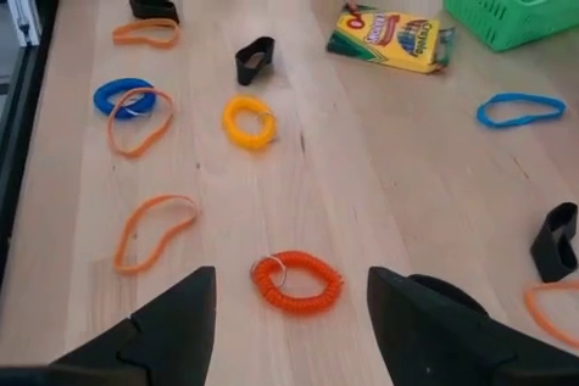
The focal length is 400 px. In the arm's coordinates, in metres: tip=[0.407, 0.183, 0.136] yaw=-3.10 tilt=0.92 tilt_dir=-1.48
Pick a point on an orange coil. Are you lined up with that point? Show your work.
Orange coil: pixel (288, 259)
Where the gripper would land if lowered straight down: (294, 381)
Offset right in the image ≈ -0.002 m
Offset up in the image ≈ 0.076 m
Image right, in the arm's axes = (cos(yaw), sin(yaw)) = (cos(-3.10), sin(-3.10)) = (-0.999, -0.042)
Image up, in the arm's axes = (-sin(yaw), cos(yaw)) = (0.042, -0.999)
Move = offset right × image right + offset up × image up = -0.002 × (-0.999, -0.042) + 0.076 × (0.042, -0.999) = (0.005, -0.076) m
New position = tip + move = (0.407, 0.183) + (0.005, -0.076) = (0.412, 0.107) m
Length of the move = √(0.005² + (-0.076)²) = 0.076 m
Lined up (within 0.02 m)? 0.076 ≥ 0.02, so no
